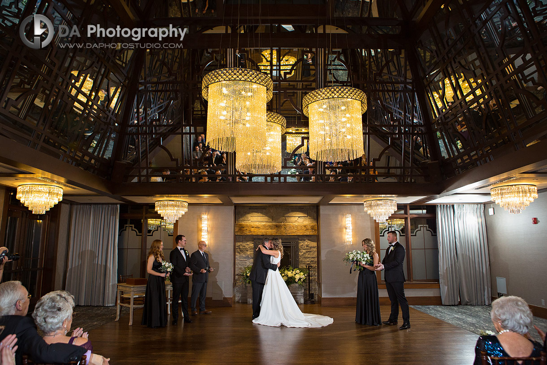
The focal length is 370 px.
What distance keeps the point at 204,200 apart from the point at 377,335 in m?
4.83

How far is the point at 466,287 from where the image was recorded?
9.28 m

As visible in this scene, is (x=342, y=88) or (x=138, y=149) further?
(x=138, y=149)

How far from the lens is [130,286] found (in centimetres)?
720

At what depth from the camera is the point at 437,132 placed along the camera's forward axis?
7691mm

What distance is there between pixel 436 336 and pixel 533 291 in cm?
342

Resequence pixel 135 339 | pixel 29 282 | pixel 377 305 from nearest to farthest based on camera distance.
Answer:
pixel 135 339
pixel 377 305
pixel 29 282

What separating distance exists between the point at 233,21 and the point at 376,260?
18.1ft

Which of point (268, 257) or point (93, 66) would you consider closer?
point (93, 66)

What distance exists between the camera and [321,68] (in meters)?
7.58

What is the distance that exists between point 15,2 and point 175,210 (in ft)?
15.4

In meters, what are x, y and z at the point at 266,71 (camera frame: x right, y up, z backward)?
(-0.19, 3.04, -10.16)

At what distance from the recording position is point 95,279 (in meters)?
9.19

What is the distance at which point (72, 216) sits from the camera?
31.3ft

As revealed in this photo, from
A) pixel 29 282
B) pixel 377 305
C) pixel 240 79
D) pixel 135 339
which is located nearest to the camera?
pixel 240 79

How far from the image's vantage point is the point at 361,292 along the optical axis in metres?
7.06

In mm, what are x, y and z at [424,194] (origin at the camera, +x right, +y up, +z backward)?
(3188, -246, -7809)

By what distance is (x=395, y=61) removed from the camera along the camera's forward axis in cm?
827

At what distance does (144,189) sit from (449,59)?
250 inches

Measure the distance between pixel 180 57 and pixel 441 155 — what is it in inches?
227

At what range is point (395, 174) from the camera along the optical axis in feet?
25.2

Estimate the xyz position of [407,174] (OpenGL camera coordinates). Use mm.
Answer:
(2822, 161, -7816)

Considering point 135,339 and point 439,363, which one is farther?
point 135,339
